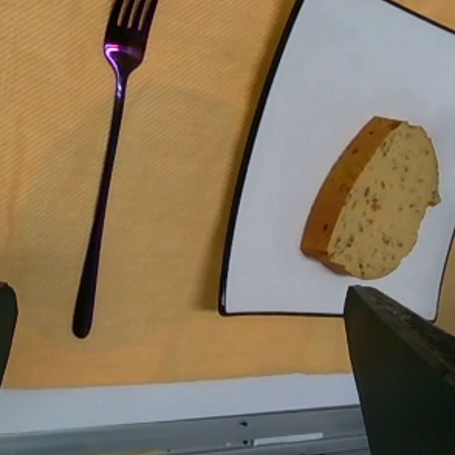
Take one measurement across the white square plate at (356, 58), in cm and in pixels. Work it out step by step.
Actual size ≈ 21.1 cm
Edges: (312, 313), (414, 12)
Apparent size = √((414 - 312)² + (313 - 12)²) = 318 px
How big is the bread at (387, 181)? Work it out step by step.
Actual size ≈ 11.2 cm
Edges: (336, 272), (418, 126)
Apparent size = √((418 - 336)² + (272 - 126)²) = 167 px
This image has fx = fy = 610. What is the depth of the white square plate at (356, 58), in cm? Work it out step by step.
Distance = focal length · actual size / apparent size = 610 · 21.1 / 318 = 40.5 cm
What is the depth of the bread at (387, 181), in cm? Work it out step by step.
Distance = focal length · actual size / apparent size = 610 · 11.2 / 167 = 40.9 cm
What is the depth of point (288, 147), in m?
0.38
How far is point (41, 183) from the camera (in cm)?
32.2
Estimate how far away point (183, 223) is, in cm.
37.2
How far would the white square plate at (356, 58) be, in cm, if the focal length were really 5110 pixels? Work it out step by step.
Distance = focal length · actual size / apparent size = 5110 · 21.1 / 318 = 339.1 cm
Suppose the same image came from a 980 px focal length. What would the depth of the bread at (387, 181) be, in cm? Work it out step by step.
Distance = focal length · actual size / apparent size = 980 · 11.2 / 167 = 65.7 cm
